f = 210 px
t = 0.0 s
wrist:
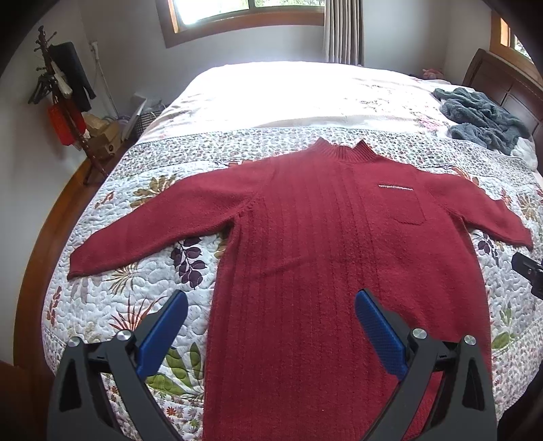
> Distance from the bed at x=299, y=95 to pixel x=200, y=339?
33.4 inches
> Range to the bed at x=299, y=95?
It's 27.5 inches away.
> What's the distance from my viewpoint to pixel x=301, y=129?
Depth: 21.3 inches.
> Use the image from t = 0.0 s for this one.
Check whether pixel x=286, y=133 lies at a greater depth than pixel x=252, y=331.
Yes
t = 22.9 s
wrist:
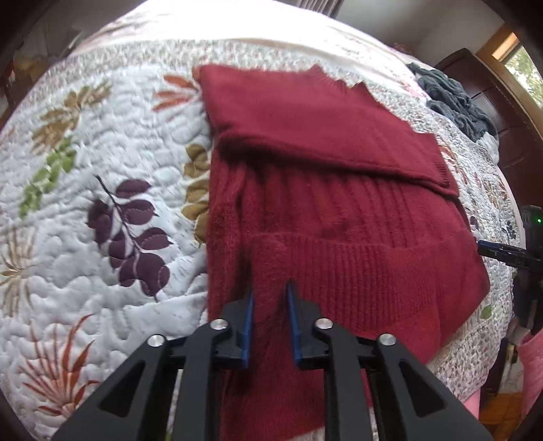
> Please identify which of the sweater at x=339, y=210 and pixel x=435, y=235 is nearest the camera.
Closer: the sweater at x=339, y=210
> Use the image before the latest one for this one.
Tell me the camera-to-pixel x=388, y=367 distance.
2.6 inches, roughly.
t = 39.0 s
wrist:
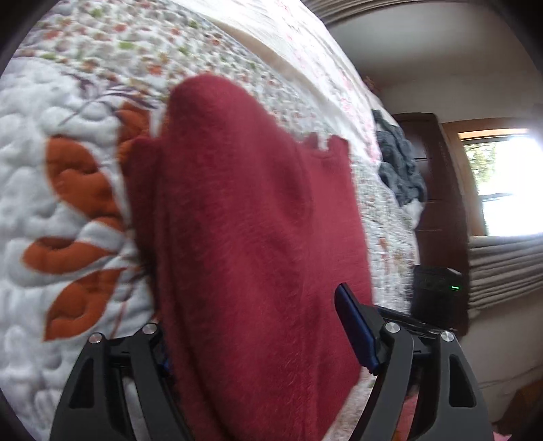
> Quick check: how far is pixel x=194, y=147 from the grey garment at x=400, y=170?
43.6 inches or so.
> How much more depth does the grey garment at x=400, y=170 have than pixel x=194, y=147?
Depth difference is 32.1 inches.
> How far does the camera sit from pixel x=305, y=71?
About 13.0 inches.
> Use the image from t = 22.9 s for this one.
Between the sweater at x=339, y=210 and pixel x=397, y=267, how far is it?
~3.1 inches
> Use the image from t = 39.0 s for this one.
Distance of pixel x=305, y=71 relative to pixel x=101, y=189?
About 16.8 inches apart.
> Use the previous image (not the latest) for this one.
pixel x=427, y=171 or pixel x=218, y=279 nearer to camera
Going with pixel x=218, y=279.
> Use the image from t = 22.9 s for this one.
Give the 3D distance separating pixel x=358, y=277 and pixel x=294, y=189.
~3.4 inches
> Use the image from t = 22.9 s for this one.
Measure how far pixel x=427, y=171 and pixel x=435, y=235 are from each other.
It comes to 4.3 inches.
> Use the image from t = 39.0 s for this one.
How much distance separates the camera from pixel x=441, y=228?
Roughly 43.0 inches.
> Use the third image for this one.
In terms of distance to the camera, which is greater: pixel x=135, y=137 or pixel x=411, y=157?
Pixel x=411, y=157 lies farther out.
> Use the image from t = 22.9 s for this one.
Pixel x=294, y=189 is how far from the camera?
About 6.6 inches.
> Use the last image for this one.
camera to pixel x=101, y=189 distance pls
Looks like 2.8 inches.
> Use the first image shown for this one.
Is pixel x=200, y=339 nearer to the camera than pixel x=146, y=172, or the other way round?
Closer: pixel x=200, y=339
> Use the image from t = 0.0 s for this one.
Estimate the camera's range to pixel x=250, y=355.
About 8.6 inches from the camera.
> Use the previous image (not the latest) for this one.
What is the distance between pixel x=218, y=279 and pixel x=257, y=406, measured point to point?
Close to 3.4 inches.
